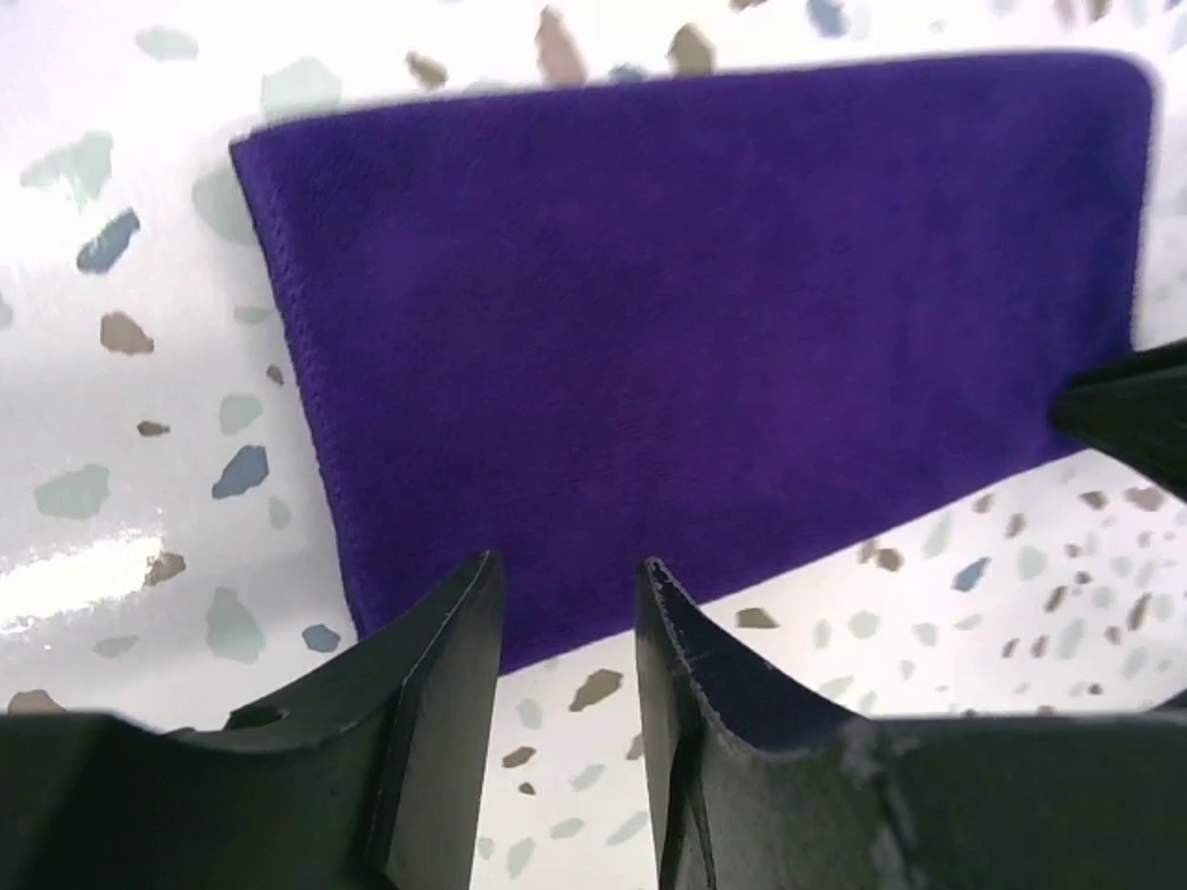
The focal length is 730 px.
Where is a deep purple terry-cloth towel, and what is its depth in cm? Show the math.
Pixel: (718, 325)
Endpoints: (688, 80), (734, 589)
Span in the image = sqrt((734 - 688)^2 + (589 - 80)^2) = 511 px
Actual span: about 15.0 cm
Distance from the camera = focal length * actual span / span in the image = 730 * 15.0 / 511 = 21.4 cm
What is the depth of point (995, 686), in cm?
31.6
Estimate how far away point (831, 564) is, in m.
0.262
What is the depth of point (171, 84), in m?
0.156
